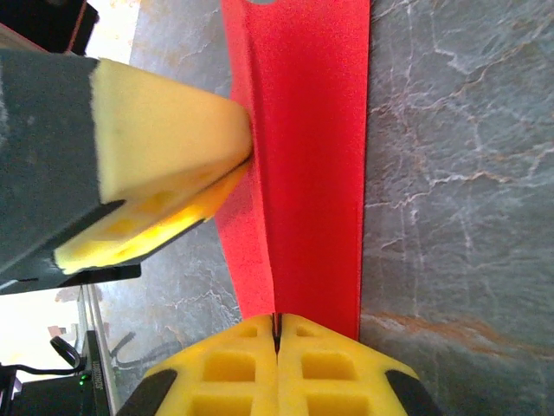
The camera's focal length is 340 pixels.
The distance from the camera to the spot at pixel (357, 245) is 9.1cm.
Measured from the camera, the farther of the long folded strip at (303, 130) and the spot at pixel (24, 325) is the spot at pixel (24, 325).
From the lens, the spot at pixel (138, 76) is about 8.1cm away.
